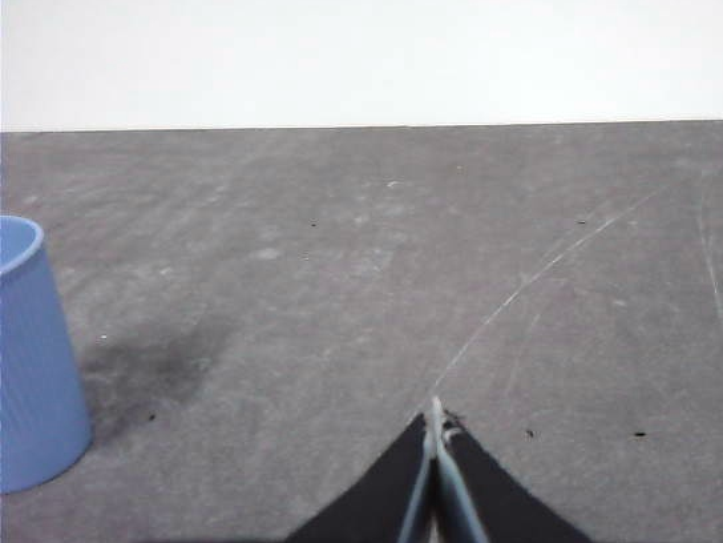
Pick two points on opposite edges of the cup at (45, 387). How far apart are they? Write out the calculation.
Real span: about 10.8 cm
Edge pixels: (45, 249), (45, 481)
Span in pixels = 481 - 249 = 232 px
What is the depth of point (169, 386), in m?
0.335
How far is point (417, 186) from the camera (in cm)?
56.8
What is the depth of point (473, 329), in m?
0.370
